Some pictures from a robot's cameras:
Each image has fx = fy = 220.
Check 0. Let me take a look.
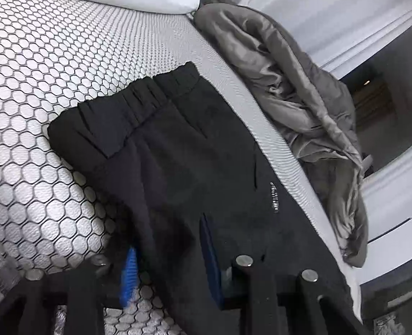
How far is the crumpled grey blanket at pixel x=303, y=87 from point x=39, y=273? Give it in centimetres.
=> ~81.6 centimeters.
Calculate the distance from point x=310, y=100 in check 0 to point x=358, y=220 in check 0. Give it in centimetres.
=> ~58.9 centimeters.
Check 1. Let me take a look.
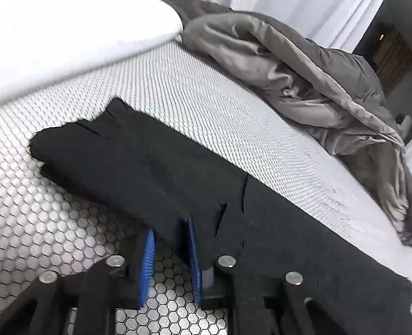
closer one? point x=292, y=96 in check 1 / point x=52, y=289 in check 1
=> Point x=52, y=289 in check 1.
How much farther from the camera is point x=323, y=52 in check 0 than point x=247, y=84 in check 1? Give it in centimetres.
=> 139.3 centimeters.
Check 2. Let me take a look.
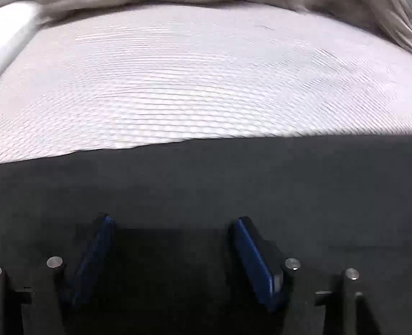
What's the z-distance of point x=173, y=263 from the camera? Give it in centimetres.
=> ~12.1 centimeters.
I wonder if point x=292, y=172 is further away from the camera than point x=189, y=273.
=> Yep.
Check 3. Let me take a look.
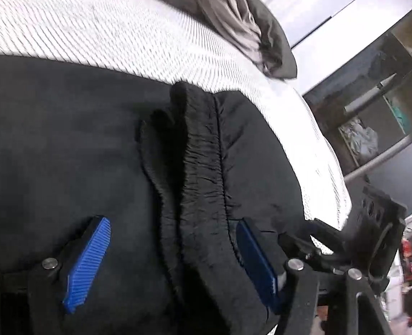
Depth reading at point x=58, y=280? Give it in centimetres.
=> ~5.7 centimeters.
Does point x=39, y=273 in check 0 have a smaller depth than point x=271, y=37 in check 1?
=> Yep.
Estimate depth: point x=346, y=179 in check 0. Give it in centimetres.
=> ~81.3 centimeters.
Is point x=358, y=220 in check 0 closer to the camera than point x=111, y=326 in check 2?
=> Nope.
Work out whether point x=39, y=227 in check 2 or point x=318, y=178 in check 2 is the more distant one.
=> Point x=318, y=178 in check 2.
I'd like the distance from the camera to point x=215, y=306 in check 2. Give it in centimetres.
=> ~10.7 centimeters.
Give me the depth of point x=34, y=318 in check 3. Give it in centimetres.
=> ~3.8 centimeters.
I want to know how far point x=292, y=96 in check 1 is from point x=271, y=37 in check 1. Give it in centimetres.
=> ~20.3 centimeters.
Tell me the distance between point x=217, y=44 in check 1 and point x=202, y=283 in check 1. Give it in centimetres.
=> ~75.9 centimeters.
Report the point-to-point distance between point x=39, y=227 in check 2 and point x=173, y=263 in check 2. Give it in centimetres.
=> ~9.6 centimeters.
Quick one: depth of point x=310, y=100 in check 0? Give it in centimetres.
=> ~70.2 centimeters.
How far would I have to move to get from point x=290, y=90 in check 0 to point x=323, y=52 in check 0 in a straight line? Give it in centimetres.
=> ~205.4 centimeters.
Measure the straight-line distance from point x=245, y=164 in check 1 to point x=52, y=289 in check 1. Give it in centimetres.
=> ~36.4 centimeters.
